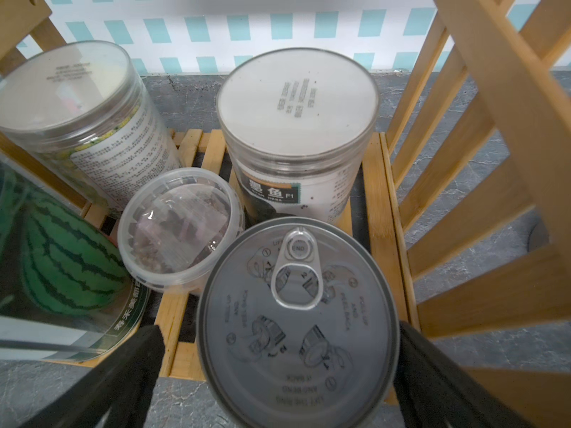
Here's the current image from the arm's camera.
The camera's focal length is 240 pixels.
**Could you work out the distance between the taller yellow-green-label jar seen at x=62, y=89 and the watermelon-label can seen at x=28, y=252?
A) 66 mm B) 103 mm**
B)

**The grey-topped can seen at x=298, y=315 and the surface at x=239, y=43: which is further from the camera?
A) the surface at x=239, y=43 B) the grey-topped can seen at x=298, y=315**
A)

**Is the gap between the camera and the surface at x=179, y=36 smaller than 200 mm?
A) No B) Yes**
A)

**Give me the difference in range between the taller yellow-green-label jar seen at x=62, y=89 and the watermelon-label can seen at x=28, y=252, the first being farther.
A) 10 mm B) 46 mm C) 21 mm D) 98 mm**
B)

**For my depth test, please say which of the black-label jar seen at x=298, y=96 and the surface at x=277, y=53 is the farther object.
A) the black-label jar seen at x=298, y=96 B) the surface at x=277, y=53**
B)

